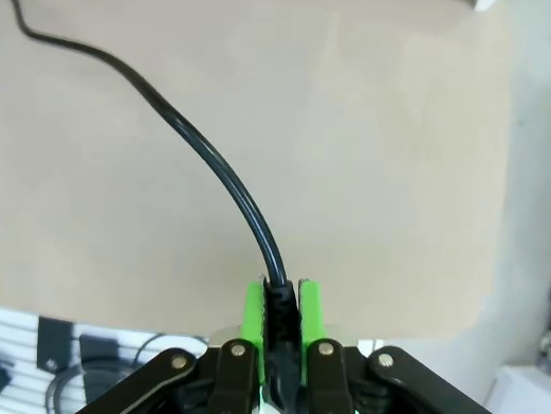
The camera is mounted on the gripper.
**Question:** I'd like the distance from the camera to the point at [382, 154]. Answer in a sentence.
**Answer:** The point at [382, 154] has a depth from the camera of 38.4 cm.

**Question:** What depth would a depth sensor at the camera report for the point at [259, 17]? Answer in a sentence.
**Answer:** Seen from the camera, the point at [259, 17] lies at a depth of 35.3 cm.

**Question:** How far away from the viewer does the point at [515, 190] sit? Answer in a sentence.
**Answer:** The depth of the point at [515, 190] is 142.2 cm.

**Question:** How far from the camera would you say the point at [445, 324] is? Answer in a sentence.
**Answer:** The estimated depth of the point at [445, 324] from the camera is 41.7 cm.

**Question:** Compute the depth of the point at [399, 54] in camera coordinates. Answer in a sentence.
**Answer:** The camera's distance to the point at [399, 54] comes out to 37.5 cm.

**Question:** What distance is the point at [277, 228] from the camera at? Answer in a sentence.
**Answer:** The point at [277, 228] sits 37.8 cm from the camera.

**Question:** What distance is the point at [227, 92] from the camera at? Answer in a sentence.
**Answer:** Looking through the camera, the point at [227, 92] is about 35.8 cm away.

